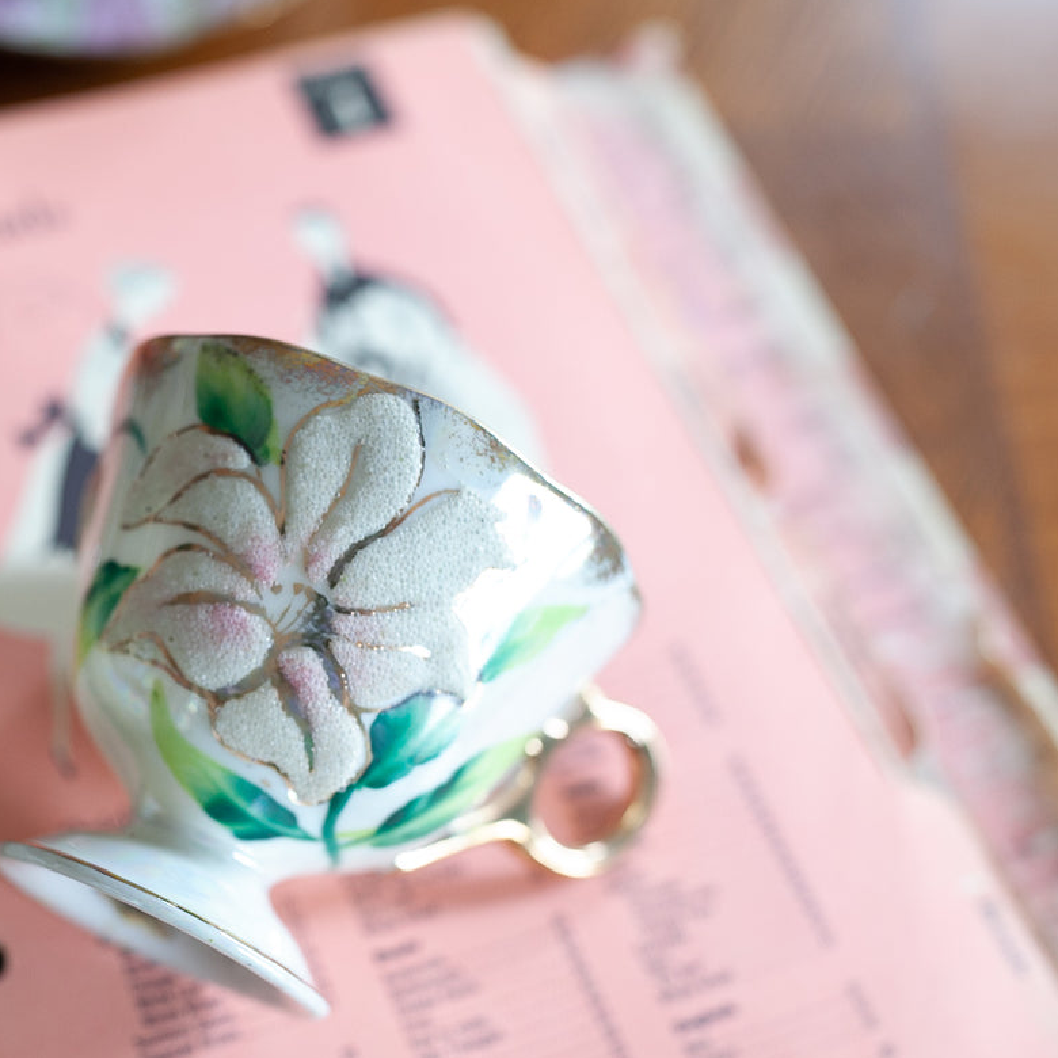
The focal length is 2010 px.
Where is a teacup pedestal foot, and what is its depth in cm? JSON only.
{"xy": [172, 908], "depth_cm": 24.1}
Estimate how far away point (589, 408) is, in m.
0.331
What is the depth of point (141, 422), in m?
0.260
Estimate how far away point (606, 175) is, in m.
0.369
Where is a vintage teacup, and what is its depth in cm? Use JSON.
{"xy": [319, 654], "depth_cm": 24.2}
